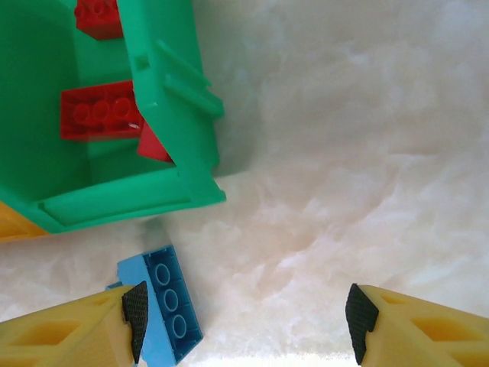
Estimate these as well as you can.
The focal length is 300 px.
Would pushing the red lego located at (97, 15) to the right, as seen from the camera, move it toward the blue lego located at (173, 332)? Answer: yes
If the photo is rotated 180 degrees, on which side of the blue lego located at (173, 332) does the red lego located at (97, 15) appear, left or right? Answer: right
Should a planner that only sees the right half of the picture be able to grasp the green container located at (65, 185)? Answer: no
